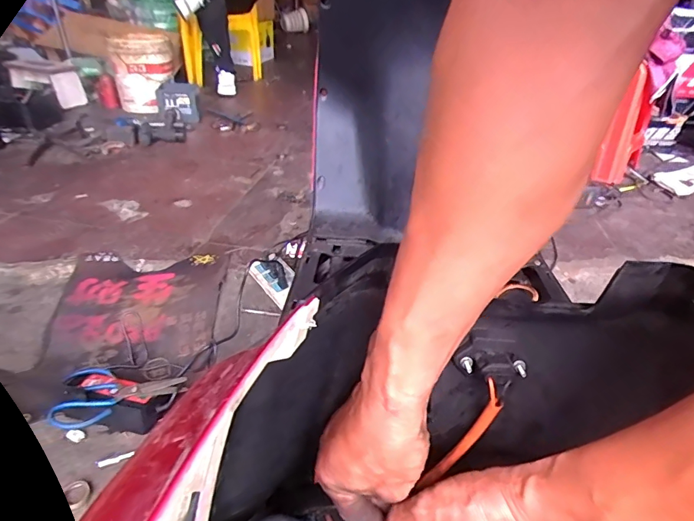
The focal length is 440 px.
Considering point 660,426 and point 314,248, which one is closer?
point 660,426

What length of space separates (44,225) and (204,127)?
30.60 inches

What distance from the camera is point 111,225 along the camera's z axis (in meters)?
1.28

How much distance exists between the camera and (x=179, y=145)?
1.76 meters

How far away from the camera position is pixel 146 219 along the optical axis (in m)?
1.31

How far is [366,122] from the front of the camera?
68.6cm

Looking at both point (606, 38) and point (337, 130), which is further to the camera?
point (337, 130)

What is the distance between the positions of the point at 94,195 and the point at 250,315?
777 millimetres

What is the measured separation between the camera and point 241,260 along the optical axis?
115.7cm

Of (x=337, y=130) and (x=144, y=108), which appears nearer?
(x=337, y=130)

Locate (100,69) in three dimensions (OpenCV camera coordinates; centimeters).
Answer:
(-130.0, -100.5, 233.3)

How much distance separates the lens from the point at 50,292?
3.437ft

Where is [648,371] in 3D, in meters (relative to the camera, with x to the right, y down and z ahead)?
(0.210, 0.077, 0.310)

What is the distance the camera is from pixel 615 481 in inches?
8.33

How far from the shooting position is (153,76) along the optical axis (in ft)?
6.58

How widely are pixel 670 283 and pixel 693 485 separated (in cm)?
14.1

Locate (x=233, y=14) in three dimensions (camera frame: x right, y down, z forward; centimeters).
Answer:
(-52.0, -113.0, 203.8)

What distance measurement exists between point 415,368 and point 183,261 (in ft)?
3.27

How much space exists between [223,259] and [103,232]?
0.37 metres

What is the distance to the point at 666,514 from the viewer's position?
0.632ft

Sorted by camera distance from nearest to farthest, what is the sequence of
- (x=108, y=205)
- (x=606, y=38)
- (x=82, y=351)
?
(x=606, y=38) → (x=82, y=351) → (x=108, y=205)

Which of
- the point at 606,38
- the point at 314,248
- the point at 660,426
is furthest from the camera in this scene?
the point at 314,248

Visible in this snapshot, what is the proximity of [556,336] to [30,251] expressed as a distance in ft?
4.24
